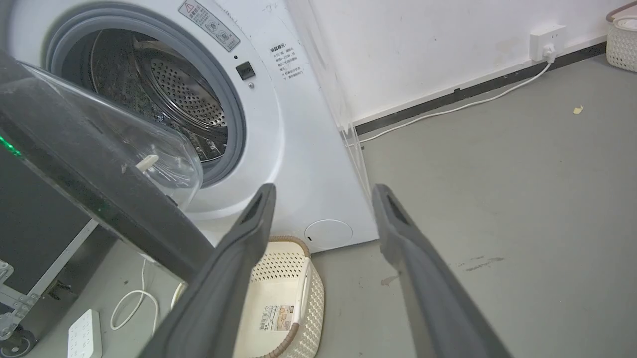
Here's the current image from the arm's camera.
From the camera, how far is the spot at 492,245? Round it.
About 50 cm.
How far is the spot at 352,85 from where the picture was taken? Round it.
About 90 cm.
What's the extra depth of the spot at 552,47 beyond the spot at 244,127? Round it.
About 31 cm.
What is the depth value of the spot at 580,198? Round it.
About 49 cm.
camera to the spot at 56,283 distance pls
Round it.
About 91 cm.
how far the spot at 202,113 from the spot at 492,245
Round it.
About 88 cm.
